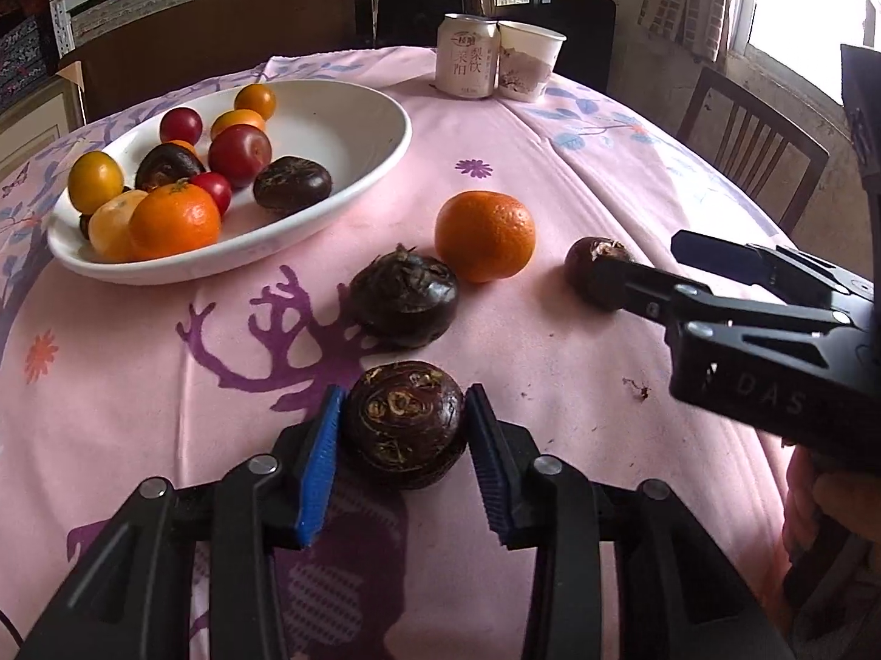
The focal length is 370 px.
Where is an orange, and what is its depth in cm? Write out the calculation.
Position in the image: (484, 231)
Edge pixels: (435, 236), (535, 236)
Apparent span = 535 - 435 = 100 px
Physical span ~ 4.4 cm
Distance = focal length * physical span / apparent span = 370 * 4.4 / 100 = 16.3 cm
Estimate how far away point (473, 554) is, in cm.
9.9
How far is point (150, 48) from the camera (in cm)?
66.1
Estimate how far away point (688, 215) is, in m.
0.22
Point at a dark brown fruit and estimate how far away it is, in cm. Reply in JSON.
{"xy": [403, 436], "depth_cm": 10.0}
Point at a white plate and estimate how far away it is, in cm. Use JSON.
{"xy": [353, 130], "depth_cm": 25.9}
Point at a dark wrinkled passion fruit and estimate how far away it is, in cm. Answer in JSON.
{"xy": [170, 162], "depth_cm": 17.3}
